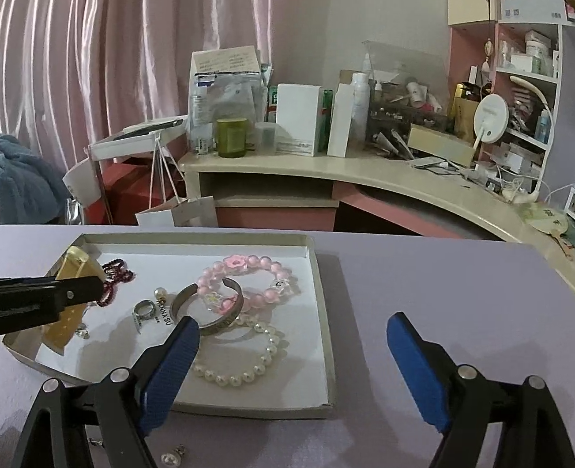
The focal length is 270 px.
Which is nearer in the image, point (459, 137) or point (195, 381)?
point (195, 381)

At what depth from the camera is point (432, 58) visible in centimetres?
79.0

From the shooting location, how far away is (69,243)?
312 millimetres

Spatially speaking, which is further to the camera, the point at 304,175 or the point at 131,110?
the point at 131,110

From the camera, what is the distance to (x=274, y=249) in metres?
0.296

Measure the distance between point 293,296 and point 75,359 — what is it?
21.6cm

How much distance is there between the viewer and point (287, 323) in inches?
8.75

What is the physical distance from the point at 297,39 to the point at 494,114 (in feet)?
2.310

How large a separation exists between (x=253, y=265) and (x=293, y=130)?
0.493 m

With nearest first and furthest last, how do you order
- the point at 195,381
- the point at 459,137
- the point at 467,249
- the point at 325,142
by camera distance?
the point at 195,381 < the point at 467,249 < the point at 325,142 < the point at 459,137

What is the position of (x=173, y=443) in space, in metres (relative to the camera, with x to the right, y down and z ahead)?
(-0.076, 0.135, 0.126)

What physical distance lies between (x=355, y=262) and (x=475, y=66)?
3.737 feet

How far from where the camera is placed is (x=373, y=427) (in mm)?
143

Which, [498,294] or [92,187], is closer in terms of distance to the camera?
[498,294]

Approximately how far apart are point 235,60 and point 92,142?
63.7 centimetres

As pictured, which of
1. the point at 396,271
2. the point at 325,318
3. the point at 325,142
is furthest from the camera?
the point at 325,142

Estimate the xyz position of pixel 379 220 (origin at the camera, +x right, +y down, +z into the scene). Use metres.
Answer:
(0.232, -0.036, 0.660)

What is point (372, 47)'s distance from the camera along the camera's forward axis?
786 mm

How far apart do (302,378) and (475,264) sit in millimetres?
277

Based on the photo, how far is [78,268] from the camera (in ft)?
0.536

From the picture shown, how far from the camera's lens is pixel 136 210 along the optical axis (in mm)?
636

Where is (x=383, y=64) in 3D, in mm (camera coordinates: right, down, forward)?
(340, -614, 798)

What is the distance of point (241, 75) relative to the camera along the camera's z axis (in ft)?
2.093
